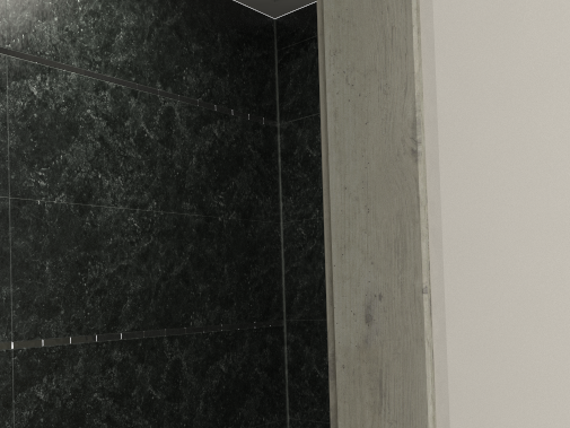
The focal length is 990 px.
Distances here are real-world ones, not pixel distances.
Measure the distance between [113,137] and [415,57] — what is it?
3.19 m

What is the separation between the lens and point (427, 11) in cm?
158

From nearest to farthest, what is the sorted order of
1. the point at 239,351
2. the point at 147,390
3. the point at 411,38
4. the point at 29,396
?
the point at 411,38
the point at 29,396
the point at 147,390
the point at 239,351

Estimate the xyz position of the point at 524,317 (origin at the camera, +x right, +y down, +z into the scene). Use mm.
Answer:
(358, 158, 1463)

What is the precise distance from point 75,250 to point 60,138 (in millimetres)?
460

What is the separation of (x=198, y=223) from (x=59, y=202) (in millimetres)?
911

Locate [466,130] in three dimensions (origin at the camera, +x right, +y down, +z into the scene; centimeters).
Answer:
(28, -13, 153)

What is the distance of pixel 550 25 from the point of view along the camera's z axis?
147cm

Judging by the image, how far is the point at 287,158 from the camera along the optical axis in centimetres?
571

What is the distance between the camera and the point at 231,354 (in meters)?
5.25

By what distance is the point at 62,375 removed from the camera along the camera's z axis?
4.26 meters

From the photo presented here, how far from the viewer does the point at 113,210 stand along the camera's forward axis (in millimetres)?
4584

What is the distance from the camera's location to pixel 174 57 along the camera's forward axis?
198 inches

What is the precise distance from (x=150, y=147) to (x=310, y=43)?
1.20 metres

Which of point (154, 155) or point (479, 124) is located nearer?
point (479, 124)

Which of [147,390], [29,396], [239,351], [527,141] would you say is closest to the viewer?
[527,141]

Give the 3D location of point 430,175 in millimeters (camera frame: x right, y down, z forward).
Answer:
(228, -62, 1560)

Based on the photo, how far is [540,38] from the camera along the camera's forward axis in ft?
4.84

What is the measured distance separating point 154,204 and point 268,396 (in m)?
1.33

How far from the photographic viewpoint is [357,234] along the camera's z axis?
1.63 meters

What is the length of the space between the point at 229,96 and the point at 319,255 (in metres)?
0.96

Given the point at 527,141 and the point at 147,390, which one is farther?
the point at 147,390

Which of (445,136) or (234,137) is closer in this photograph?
(445,136)
